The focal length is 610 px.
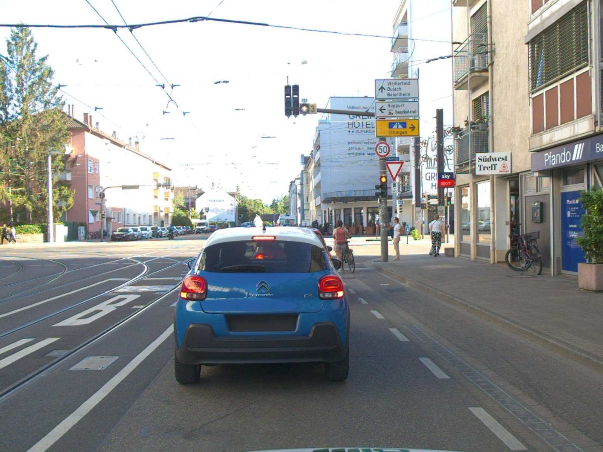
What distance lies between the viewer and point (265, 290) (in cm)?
561

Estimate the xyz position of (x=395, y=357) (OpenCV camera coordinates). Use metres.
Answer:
(1.10, 1.47, 7.08)

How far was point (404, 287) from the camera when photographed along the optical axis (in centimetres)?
1497

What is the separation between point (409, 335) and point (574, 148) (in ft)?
21.7

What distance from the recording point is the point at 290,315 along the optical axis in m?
5.56

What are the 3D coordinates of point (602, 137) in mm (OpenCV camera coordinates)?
(5820, -1636, 11531)

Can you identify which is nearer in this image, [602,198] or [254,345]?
[254,345]

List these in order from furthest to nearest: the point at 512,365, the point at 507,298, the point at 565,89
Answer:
1. the point at 565,89
2. the point at 507,298
3. the point at 512,365

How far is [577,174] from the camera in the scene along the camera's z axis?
1452 centimetres

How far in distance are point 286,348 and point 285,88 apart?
18427mm

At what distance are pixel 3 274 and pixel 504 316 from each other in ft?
56.8

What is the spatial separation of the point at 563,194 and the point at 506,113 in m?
4.16

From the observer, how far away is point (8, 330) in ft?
30.6

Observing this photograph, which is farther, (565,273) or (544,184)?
(544,184)

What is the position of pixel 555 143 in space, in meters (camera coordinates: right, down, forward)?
(5.64, -1.75, 13.27)

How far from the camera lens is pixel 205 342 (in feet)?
18.1

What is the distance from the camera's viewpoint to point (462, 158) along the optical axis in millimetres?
20169

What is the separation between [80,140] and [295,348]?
6953 cm

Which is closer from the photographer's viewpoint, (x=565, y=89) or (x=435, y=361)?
(x=435, y=361)

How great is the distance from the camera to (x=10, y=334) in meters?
8.88

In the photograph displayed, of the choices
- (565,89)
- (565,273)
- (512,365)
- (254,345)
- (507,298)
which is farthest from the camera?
(565,273)

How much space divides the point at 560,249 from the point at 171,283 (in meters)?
9.76

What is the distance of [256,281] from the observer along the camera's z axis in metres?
5.63
